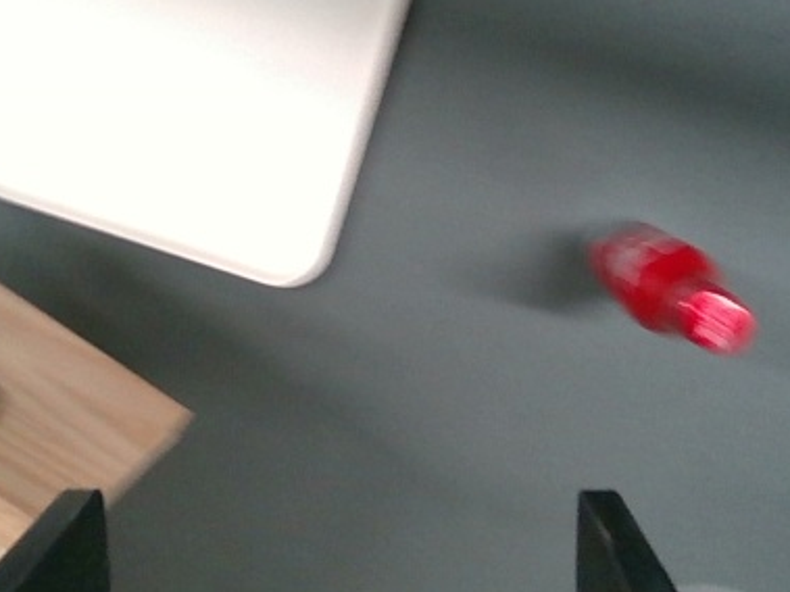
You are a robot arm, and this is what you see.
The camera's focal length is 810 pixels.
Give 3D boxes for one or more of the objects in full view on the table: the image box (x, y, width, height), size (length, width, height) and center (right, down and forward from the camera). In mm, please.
1. red bottle: [588, 223, 167, 131], [49, 45, 173], [151, -13, 466] mm

